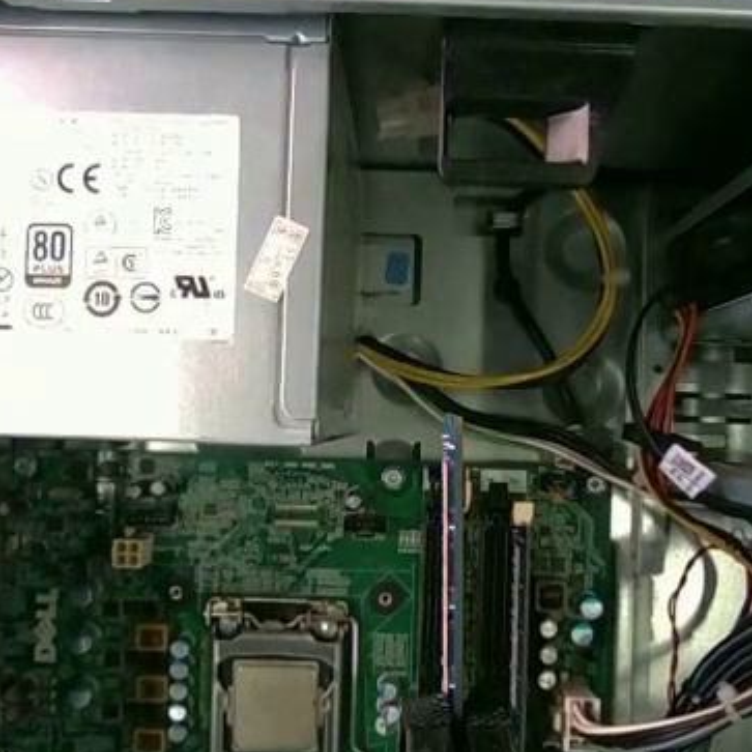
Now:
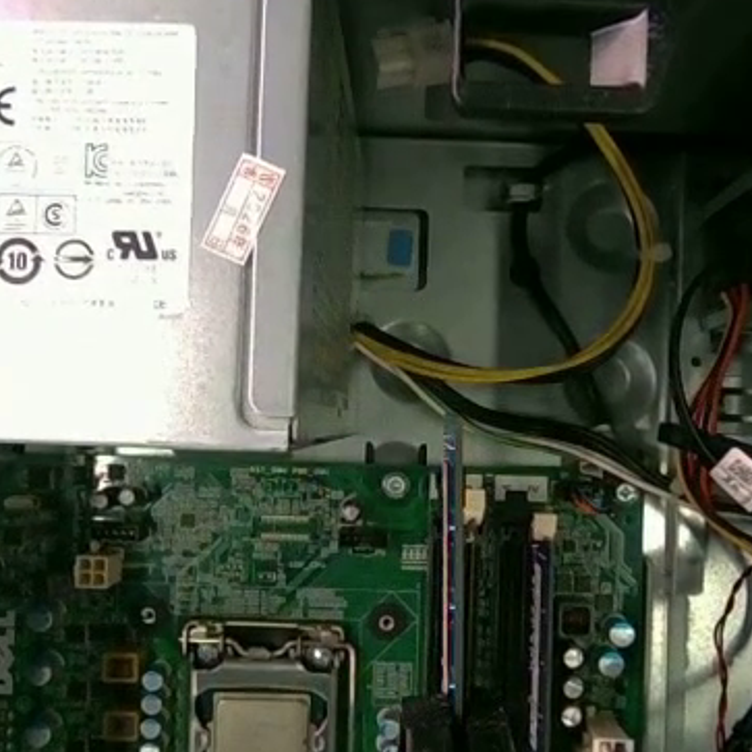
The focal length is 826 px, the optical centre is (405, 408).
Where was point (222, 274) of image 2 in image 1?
[260, 309]
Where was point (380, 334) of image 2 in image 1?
[379, 346]
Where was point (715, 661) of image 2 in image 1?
[670, 630]
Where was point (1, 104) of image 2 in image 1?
[88, 177]
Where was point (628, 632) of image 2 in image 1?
[597, 607]
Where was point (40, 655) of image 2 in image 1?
[80, 627]
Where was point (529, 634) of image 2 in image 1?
[509, 608]
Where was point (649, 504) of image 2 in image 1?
[616, 494]
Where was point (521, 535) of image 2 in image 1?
[502, 521]
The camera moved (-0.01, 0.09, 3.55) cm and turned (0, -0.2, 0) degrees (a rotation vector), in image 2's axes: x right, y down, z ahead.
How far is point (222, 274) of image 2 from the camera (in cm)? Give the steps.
Match in image 1: (260, 309)
Lens distortion: small
Corrected for the turn = (260, 309) rotated by (0, 0.2, 0) degrees = (263, 309)
Disparity in x = 263 - 222 = 41 px
Pixels from centre = 263 - 405 = -142 px
Depth = (focal length * move right - pixels from centre * move ahead) / disparity = (826 * (-0.01) - (-142) * 3.55) / 41 = (-8.26 - (-504.1)) / 41 = 495.84 / 41 = 12.1 cm
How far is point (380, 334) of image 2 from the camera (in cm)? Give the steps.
Match in image 1: (379, 346)
Lens distortion: small
Corrected for the turn = (379, 346) rotated by (0, 0.2, 0) degrees = (382, 346)
Disparity in y = 346 - 334 = 12 px
Pixels from centre = 346 - 408 = -62 px
Depth = (focal length * move down - pixels from centre * move ahead) / disparity = (826 * 0.09 - (-62) * 3.55) / 12 = (74.34 - (-220.1)) / 12 = 294.44 / 12 = 24.5 cm
